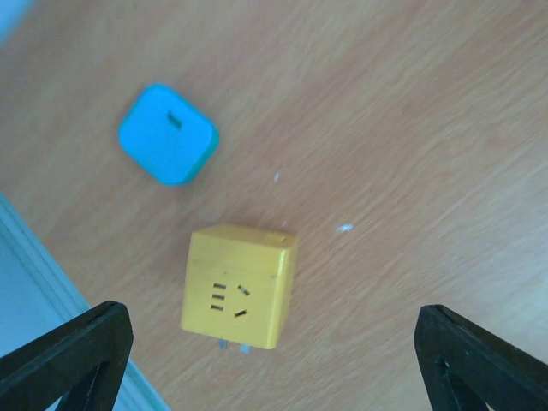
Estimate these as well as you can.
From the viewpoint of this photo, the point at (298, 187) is 24 centimeters away.
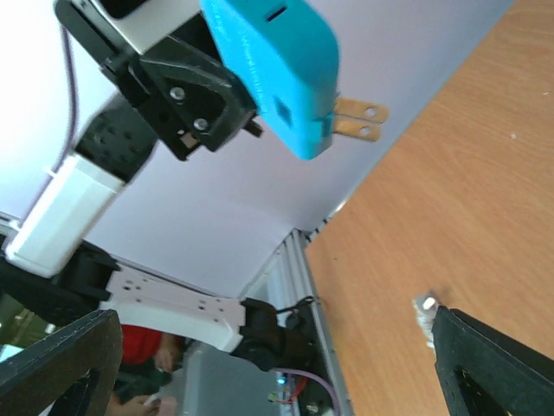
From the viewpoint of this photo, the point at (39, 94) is 57 centimeters away.
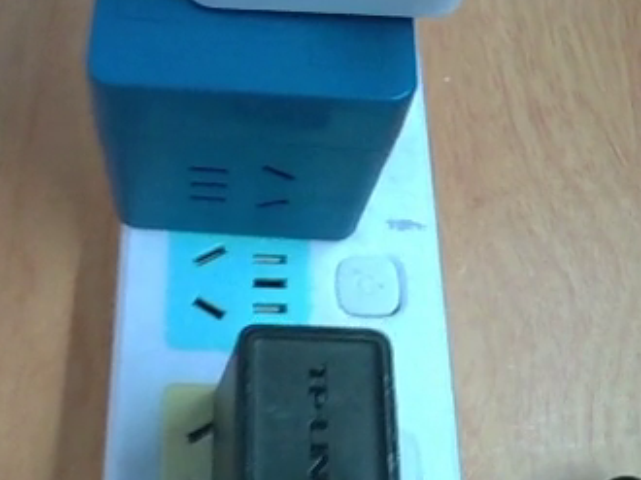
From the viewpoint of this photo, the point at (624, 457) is 21 centimeters away.
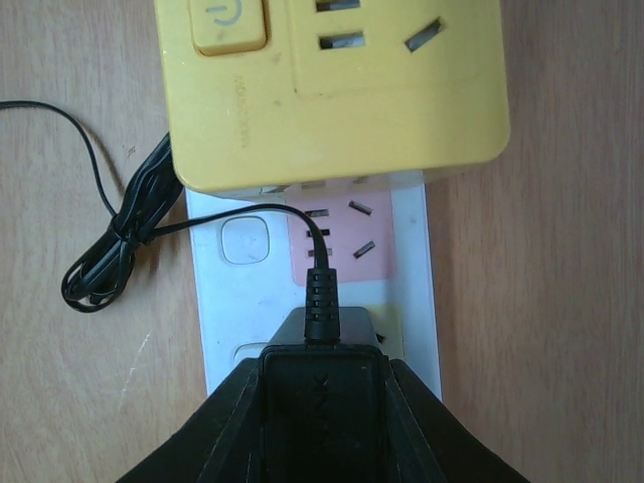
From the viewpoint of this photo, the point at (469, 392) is 16 centimeters away.
